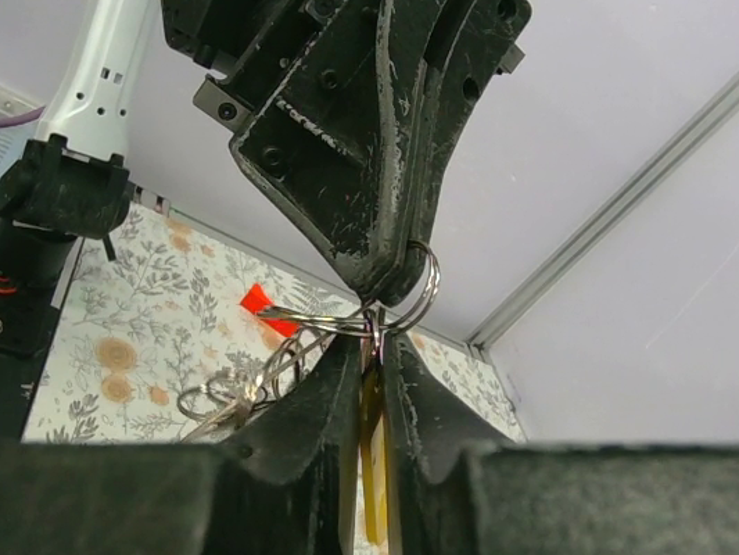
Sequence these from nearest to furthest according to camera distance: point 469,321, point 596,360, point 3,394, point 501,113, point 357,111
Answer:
point 357,111 < point 3,394 < point 501,113 < point 596,360 < point 469,321

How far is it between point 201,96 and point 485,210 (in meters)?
0.825

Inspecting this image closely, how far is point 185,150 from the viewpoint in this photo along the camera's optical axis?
0.828 metres

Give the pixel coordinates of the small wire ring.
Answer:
[430,290]

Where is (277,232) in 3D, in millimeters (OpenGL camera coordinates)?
(-142, 70, -933)

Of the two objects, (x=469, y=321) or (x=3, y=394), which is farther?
(x=469, y=321)

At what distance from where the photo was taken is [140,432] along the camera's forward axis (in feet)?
1.684

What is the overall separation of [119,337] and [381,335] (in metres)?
0.502

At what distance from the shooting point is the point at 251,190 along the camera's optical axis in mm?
886

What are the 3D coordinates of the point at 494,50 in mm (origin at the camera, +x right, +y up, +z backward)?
(40, 73, -192)

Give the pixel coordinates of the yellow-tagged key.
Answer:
(379,468)

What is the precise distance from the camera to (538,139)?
0.915 meters

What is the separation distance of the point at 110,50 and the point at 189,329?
0.294 meters

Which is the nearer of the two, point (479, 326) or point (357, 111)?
point (357, 111)

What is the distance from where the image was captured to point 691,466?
0.109 feet

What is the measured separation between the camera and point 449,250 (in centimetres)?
102.1

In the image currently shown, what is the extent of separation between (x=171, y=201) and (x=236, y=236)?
0.110 meters

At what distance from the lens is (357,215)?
149 millimetres

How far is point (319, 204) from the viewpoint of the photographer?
16.5cm
